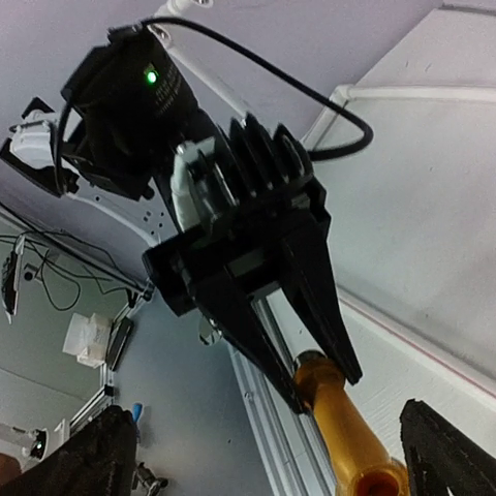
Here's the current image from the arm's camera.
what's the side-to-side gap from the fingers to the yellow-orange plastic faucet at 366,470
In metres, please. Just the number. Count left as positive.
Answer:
-0.032
